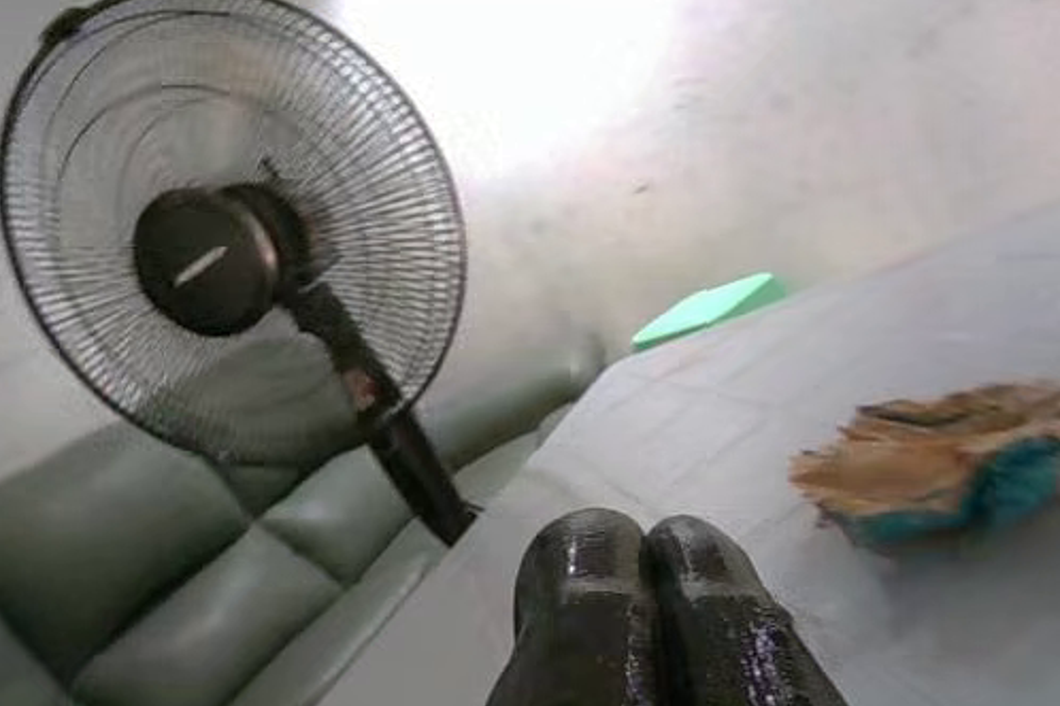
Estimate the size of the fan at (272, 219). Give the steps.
Physical size ~ 40.7 cm
Endpoints: (191, 447), (340, 32)
Apparent size = sqrt((340 - 191)**2 + (447 - 32)**2) = 441 px
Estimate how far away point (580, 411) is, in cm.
79.6
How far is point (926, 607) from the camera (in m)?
0.309
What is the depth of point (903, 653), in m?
0.293
